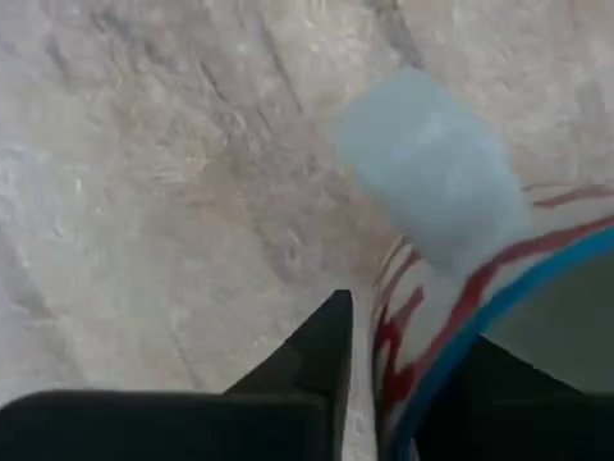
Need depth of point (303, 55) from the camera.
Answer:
5.5 inches.
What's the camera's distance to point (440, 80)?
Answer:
5.5 inches.
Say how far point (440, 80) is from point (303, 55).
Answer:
1.9 inches.
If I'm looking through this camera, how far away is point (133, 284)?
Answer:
6.3 inches.
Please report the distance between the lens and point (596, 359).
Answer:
6.1 inches.
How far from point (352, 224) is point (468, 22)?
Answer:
3.1 inches.
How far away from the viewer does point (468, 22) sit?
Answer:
5.4 inches.
